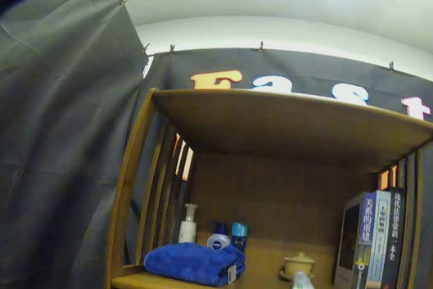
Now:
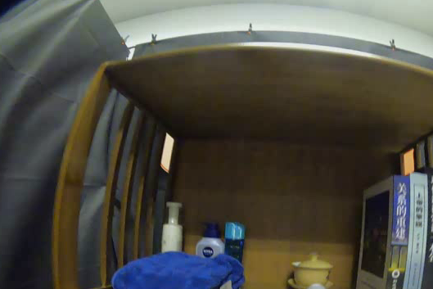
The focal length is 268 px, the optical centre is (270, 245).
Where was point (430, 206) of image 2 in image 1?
[391, 217]
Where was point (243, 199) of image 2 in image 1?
[247, 204]
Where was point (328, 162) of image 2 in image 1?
[318, 178]
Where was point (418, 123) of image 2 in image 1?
[391, 150]
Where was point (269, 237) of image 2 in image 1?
[266, 236]
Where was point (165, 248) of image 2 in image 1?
[182, 240]
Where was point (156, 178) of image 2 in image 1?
[179, 183]
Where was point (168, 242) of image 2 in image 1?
[184, 235]
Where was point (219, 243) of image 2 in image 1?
[226, 239]
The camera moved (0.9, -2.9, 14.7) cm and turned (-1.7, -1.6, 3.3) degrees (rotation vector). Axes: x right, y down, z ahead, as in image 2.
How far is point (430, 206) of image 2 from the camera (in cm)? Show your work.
Same point in image 1: (391, 217)
Lens distortion: too large to triangulate
Depth by eye ≈ 39.0 cm
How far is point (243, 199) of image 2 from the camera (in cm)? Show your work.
Same point in image 1: (247, 204)
Lens distortion: too large to triangulate
Depth by eye ≈ 60.9 cm
